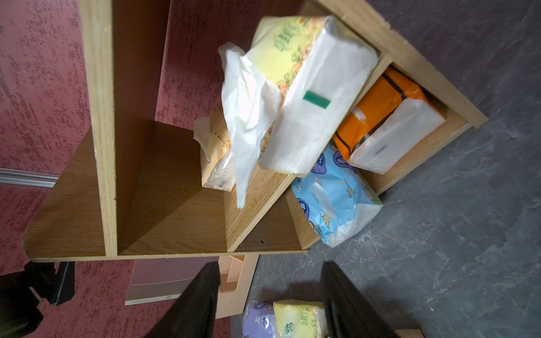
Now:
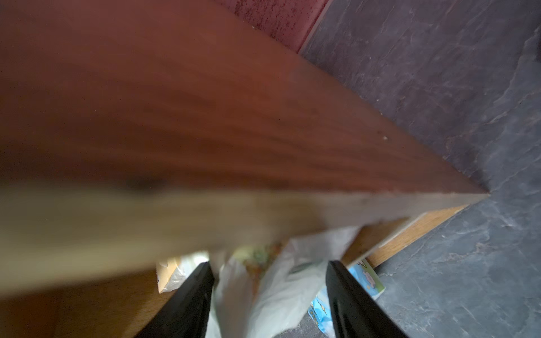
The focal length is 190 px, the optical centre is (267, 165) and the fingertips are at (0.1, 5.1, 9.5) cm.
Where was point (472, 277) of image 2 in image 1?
[473, 188]
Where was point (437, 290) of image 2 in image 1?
[440, 206]
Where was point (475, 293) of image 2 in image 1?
[475, 201]
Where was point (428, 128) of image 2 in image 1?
[448, 65]
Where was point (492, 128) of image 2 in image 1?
[507, 53]
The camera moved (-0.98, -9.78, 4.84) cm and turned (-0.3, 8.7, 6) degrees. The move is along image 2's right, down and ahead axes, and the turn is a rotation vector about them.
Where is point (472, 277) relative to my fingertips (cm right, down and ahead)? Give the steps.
In image 1: (473, 188)
Lens distortion: small
Corrected for the turn = (473, 188) rotated by (0.3, -8.7, -6) degrees = (420, 167)
Disparity in y = 167 - 277 = -110 px
Pixels from centre = 167 - 165 = 2 px
Depth = (focal length · move down - pixels from centre · move ahead) / disparity = (190 · (-9.78) - 2 · 4.84) / (-110) = (-1858.2 - 9.68) / (-110) = -1867.88 / (-110) = 17.0 cm
Right of the camera ≈ 18.4 cm
Down from the camera ≈ 9.4 cm
From the fingertips = (right, down, depth) - fingertips = (18.4, 9.4, 17.0) - (0.1, 5.1, 9.5) = (18.3, 4.3, 7.5) cm
Between the fingers? no
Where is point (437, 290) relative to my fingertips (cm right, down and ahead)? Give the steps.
In image 1: (440, 206)
Lens distortion: small
Corrected for the turn = (440, 206) rotated by (0.3, -8.7, -6) degrees = (396, 186)
Disparity in y = 186 - 290 = -104 px
Pixels from centre = 186 - 165 = 21 px
Depth = (focal length · move down - pixels from centre · move ahead) / disparity = (190 · (-9.78) - 21 · 4.84) / (-104) = (-1858.2 - 101.64) / (-104) = -1959.84 / (-104) = 18.8 cm
Right of the camera ≈ 16.9 cm
Down from the camera ≈ 11.6 cm
From the fingertips = (right, down, depth) - fingertips = (16.9, 11.6, 18.8) - (0.1, 5.1, 9.5) = (16.8, 6.5, 9.3) cm
Between the fingers? no
